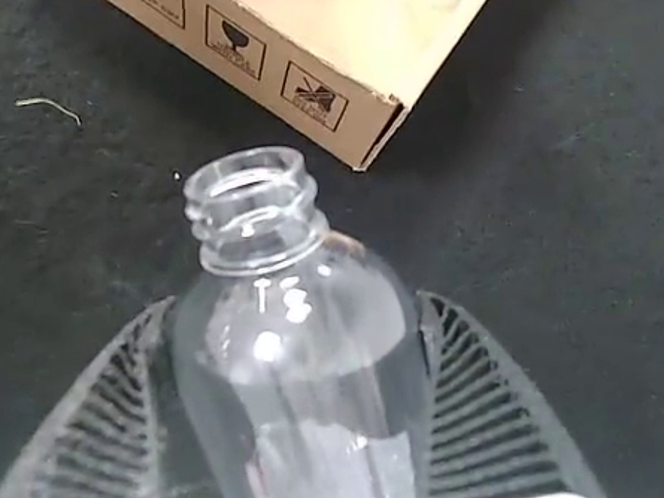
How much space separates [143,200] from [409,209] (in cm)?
9.3

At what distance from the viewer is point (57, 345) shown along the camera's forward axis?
0.211 metres

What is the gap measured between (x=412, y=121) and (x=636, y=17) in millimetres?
119

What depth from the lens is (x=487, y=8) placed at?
27.9 centimetres

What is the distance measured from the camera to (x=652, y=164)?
0.270 m

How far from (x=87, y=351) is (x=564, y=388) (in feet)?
0.522

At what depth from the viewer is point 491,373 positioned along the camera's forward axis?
4.15 inches

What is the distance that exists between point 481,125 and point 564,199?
0.139ft

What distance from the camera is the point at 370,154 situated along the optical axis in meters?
0.227

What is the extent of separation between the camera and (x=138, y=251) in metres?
0.223

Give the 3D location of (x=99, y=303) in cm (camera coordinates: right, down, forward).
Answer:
(-7.4, 1.7, 21.6)

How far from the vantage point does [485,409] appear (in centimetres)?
9.9

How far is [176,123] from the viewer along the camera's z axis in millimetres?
238

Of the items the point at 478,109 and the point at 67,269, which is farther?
the point at 478,109

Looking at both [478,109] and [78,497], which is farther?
[478,109]

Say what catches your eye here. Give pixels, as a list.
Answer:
- clear bottle [293, 372]

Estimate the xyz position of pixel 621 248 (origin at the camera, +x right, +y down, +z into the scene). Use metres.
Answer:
(0.109, 0.000, 0.256)
